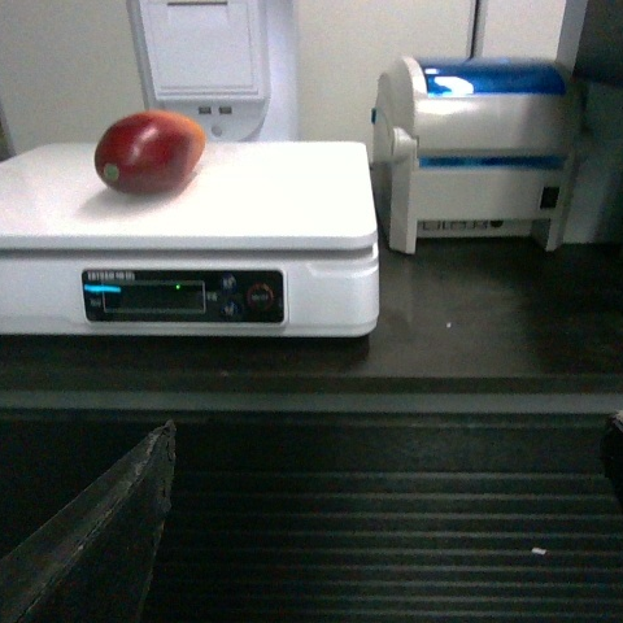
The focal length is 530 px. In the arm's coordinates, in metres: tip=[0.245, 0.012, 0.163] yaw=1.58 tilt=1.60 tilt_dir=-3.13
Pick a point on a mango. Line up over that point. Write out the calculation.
Mango: at (148, 153)
Spot straight below the gripper: below the picture
Error right in the picture: about -0.143 m
Error up in the picture: about 0.292 m
Picture right, in the arm's axes = (cos(yaw), sin(yaw)) = (cos(1.58), sin(1.58)) = (-0.009, 1.000)
Picture up, in the arm's axes = (-sin(yaw), cos(yaw)) = (-1.000, -0.009)
Move = error right * picture right + error up * picture up = -0.143 * (-0.009, 1.000) + 0.292 * (-1.000, -0.009) = (-0.291, -0.146) m
New position = tip + move = (0.245, 0.012) + (-0.291, -0.146) = (-0.046, -0.134) m
Distance to move = sqrt((-0.291)^2 + (-0.146)^2) = 0.326 m
Lined up to begin with (within 0.02 m)? 0.326 >= 0.02, so no
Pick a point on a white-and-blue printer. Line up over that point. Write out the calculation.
White-and-blue printer: at (480, 151)
Spot straight below the gripper: below the picture
Error right in the picture: about 0.114 m
Error up in the picture: about 0.409 m
Picture right, in the arm's axes = (cos(yaw), sin(yaw)) = (cos(1.58), sin(1.58)) = (-0.009, 1.000)
Picture up, in the arm's axes = (-sin(yaw), cos(yaw)) = (-1.000, -0.009)
Move = error right * picture right + error up * picture up = 0.114 * (-0.009, 1.000) + 0.409 * (-1.000, -0.009) = (-0.410, 0.110) m
New position = tip + move = (0.245, 0.012) + (-0.410, 0.110) = (-0.165, 0.122) m
Distance to move = sqrt((-0.410)^2 + 0.110^2) = 0.424 m
Lined up to begin with (within 0.02 m)? 0.424 >= 0.02, so no
